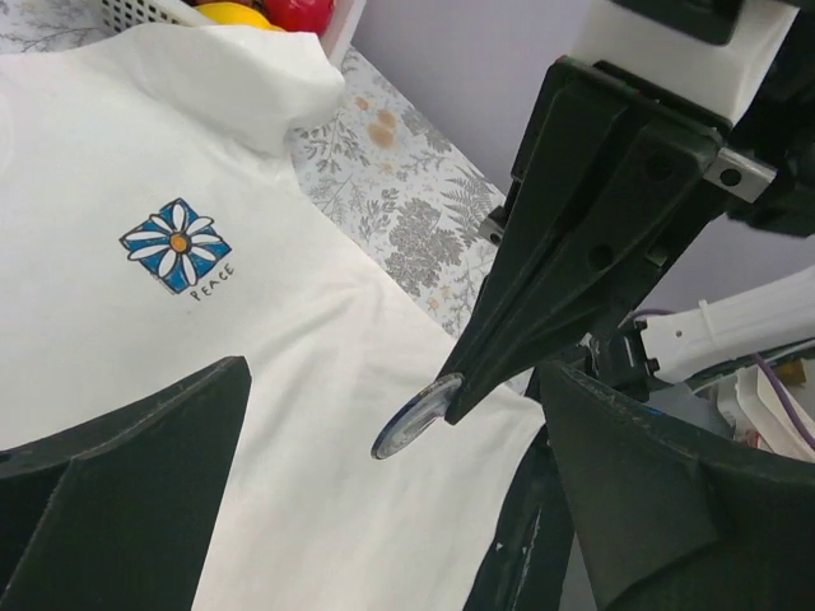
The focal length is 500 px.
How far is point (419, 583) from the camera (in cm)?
43.7
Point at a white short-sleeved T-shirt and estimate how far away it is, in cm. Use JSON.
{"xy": [166, 247], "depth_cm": 43.9}
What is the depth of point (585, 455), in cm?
11.4
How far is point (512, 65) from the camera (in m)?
0.688
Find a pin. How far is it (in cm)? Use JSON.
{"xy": [428, 406], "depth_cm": 17.6}
